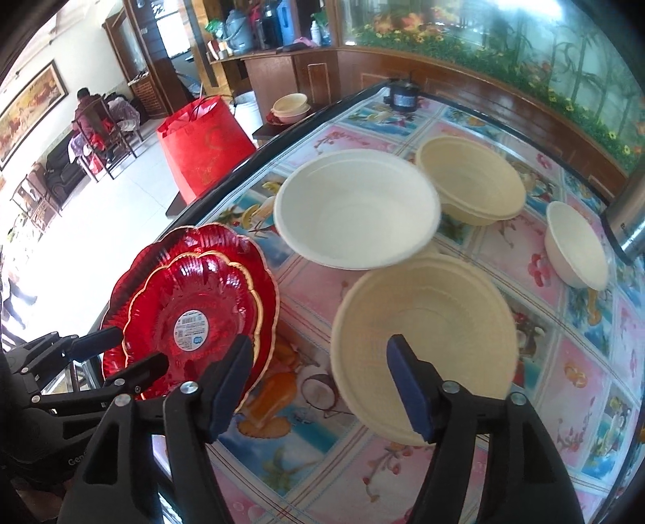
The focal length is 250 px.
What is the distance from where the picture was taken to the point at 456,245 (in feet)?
0.776

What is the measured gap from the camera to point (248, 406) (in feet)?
0.605

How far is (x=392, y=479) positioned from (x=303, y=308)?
17.4cm

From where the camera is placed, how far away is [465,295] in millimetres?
183

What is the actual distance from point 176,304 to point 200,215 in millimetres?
130

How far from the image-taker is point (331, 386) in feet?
0.616

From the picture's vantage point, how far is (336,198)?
0.274 metres

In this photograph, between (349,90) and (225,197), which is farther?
(349,90)

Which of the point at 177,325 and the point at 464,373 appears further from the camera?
the point at 177,325

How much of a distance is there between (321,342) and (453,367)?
118 mm

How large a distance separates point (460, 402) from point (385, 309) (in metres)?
0.150

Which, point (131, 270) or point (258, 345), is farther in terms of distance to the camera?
point (131, 270)

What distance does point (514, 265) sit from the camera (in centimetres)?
21.5

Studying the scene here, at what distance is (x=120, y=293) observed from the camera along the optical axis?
8.16 inches

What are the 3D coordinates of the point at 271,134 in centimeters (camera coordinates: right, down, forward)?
(-19.3, -55.6, 86.9)

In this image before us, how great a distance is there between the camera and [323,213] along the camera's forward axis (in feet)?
0.891

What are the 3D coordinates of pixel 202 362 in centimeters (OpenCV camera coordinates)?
(-10.8, 8.3, 20.1)

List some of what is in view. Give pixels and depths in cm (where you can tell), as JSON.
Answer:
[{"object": "red bag", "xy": [202, 149], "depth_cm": 49.6}, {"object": "shiny metal cylinder", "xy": [629, 225]}]
